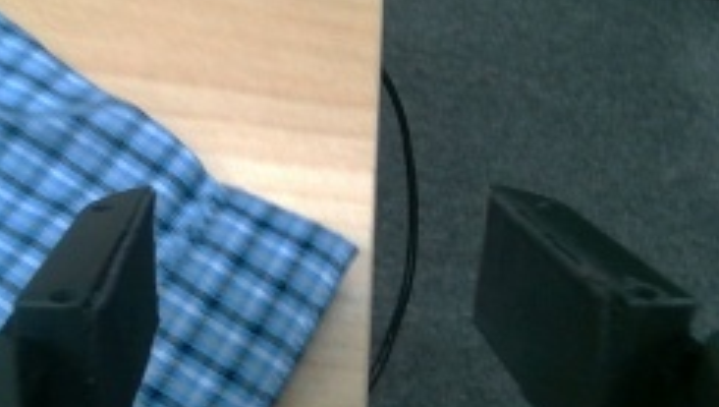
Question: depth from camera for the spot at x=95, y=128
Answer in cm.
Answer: 15.7cm.

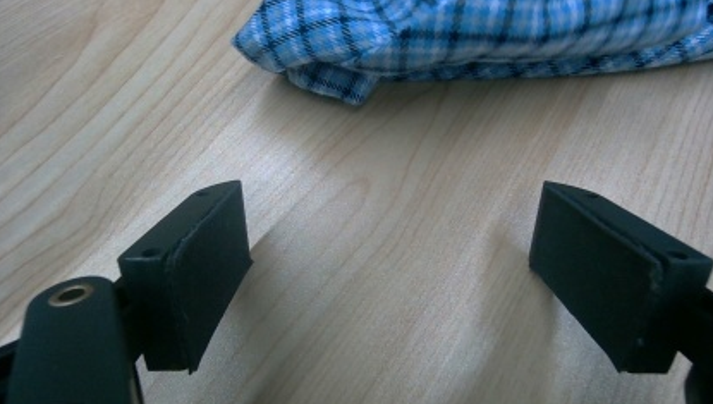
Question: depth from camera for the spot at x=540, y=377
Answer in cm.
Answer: 9.0cm.

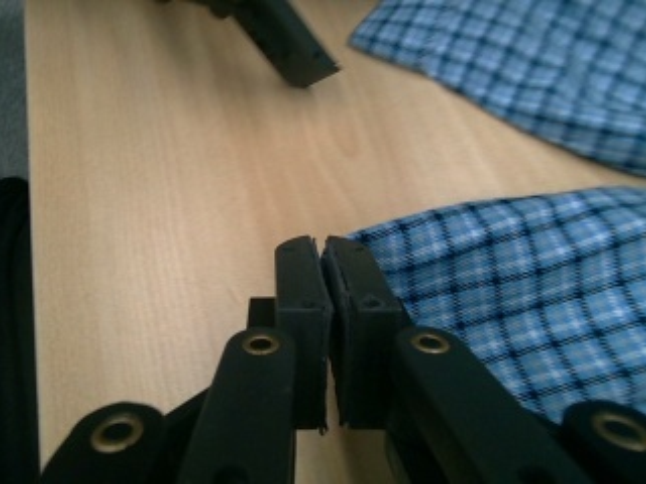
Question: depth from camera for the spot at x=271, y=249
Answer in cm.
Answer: 15.6cm.

